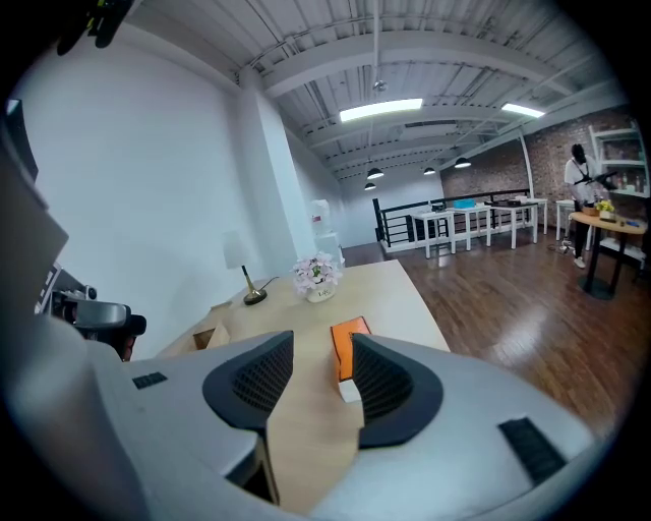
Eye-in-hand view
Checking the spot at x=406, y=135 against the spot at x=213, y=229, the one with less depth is the spot at x=213, y=229.
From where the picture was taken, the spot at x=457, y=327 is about 99 cm away.
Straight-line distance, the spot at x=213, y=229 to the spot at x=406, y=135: 439 cm.
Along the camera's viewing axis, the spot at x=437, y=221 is 276 cm out.
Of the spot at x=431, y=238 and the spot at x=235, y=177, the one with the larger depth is the spot at x=431, y=238.
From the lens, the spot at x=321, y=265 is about 55 cm away.
